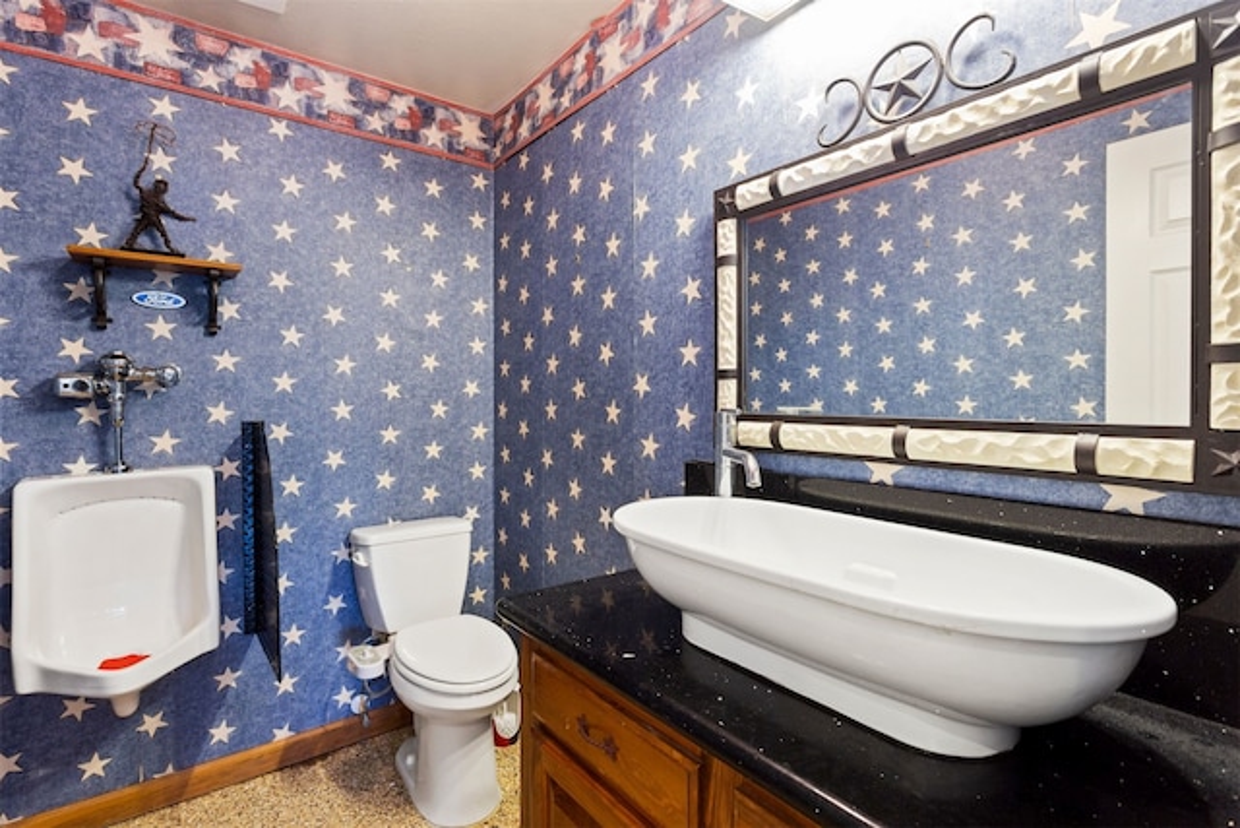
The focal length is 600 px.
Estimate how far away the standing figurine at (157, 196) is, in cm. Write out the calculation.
Opposite edges: (154, 122), (133, 250)
True size ≈ 38.3 cm
Size in pixels = √((154 - 133)² + (250 - 122)²) = 130 px
Depth = focal length · true size / size in pixels = 600 · 38.3 / 130 = 176.8 cm
